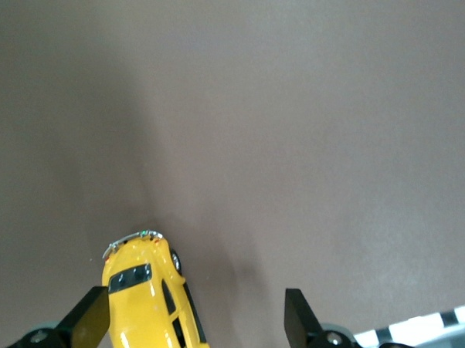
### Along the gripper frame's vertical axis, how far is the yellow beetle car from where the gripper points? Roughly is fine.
down: 17 mm

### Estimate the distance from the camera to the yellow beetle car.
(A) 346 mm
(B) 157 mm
B

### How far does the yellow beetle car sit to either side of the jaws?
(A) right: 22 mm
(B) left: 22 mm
B

